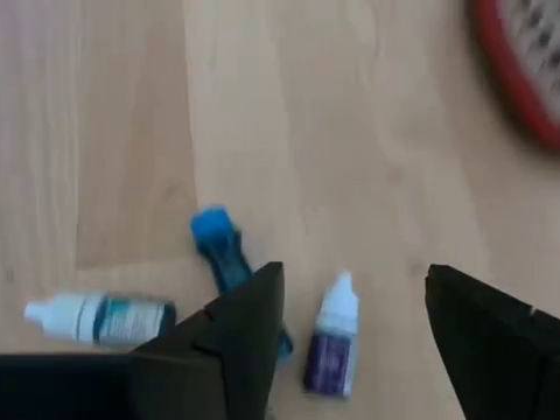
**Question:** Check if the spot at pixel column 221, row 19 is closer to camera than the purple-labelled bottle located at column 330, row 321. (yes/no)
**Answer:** no

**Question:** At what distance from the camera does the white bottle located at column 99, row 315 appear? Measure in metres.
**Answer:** 0.129 metres, roughly.

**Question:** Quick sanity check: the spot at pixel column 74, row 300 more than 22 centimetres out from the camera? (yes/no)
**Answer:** no

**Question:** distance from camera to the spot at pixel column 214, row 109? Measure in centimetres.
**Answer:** I'd estimate 18.1 centimetres.

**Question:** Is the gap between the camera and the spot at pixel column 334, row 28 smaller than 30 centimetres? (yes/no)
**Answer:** yes

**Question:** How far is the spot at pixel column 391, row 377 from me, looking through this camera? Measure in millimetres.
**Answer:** It's about 150 millimetres away.

